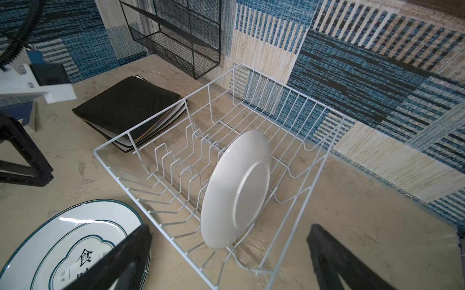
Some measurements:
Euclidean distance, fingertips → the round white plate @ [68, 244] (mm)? My estimate: 349 mm.
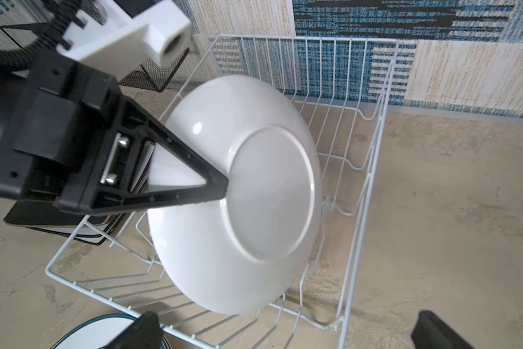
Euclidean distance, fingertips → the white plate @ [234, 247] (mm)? My estimate: 117 mm.
